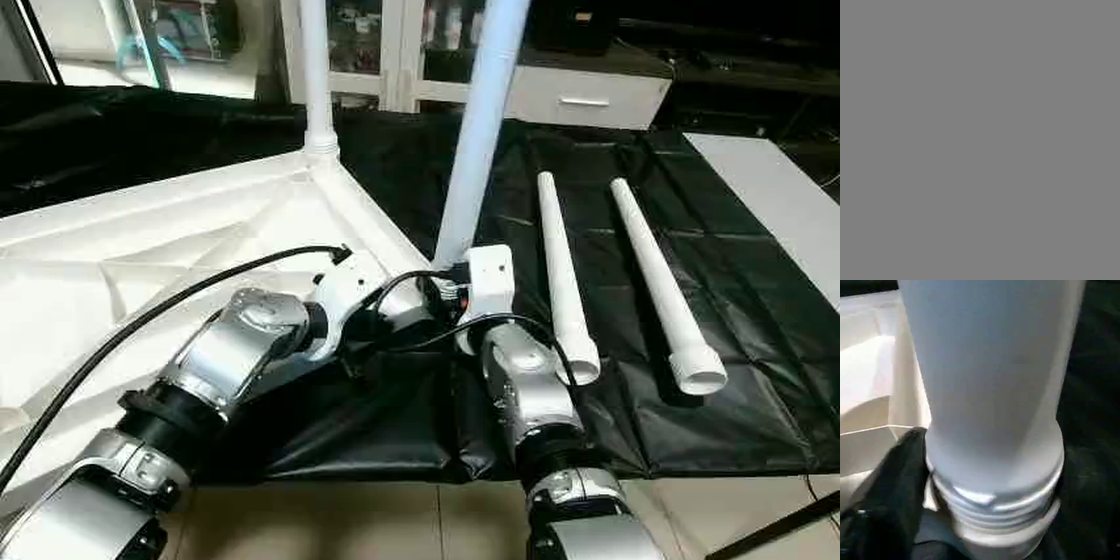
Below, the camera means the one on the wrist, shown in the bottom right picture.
**What's the as-the-crow-flies distance from the spot at (x=1118, y=444) to the spot at (x=1070, y=381), in inches?**
3.2 inches.

**Quick one: how much further out is the spot at (x=851, y=325) than the spot at (x=1118, y=444), in inches?**
6.4 inches.

**Which would the camera see as farther away: the spot at (x=1118, y=428) or the spot at (x=987, y=497)?**
The spot at (x=1118, y=428).

**Would you say the spot at (x=1070, y=381) is behind the spot at (x=1116, y=449), depth-wise, from the camera's view? Answer yes or no.**
Yes.

**So how far away from us is the spot at (x=887, y=332) in this picture, in inches?**
13.4 inches.

